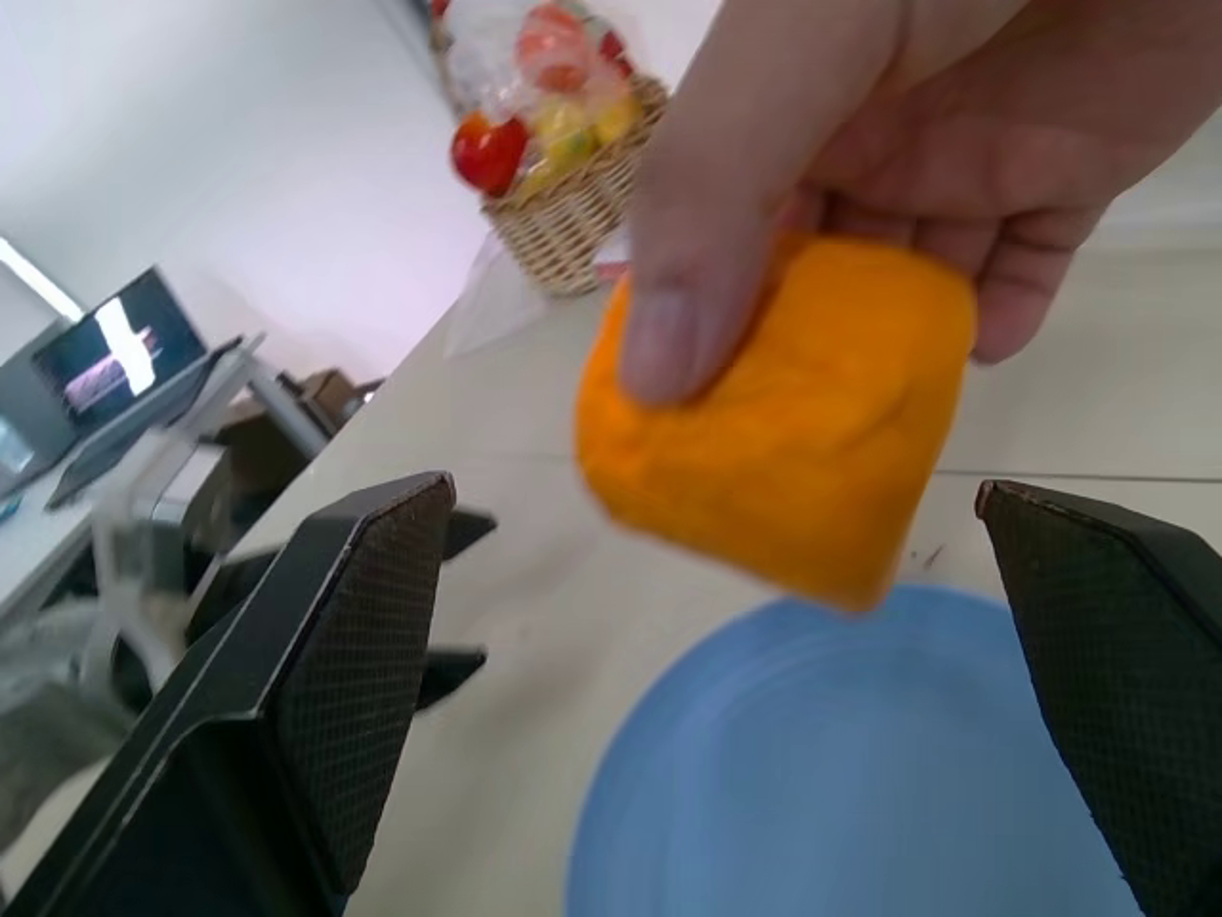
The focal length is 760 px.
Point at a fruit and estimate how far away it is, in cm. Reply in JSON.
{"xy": [774, 440], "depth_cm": 11.1}
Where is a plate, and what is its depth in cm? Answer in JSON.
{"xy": [860, 784], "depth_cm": 24.3}
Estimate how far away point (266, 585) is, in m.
0.07
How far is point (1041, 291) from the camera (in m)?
0.16
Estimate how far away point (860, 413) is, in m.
0.11
